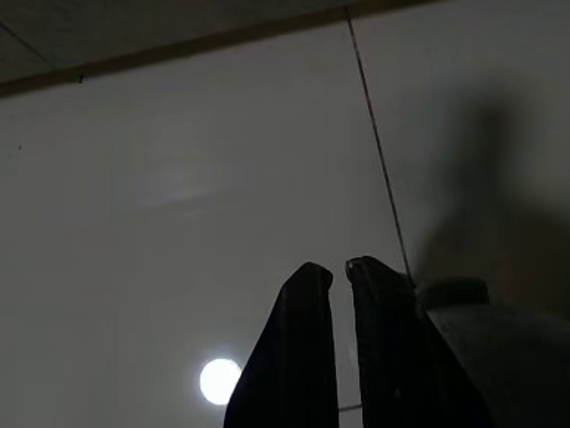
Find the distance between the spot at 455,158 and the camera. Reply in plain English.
24.3 inches, roughly.
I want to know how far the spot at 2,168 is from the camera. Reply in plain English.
26.1 inches, roughly.
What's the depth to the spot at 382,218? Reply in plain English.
Estimated at 24.5 inches.
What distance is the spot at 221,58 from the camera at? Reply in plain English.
Its depth is about 25.3 inches.
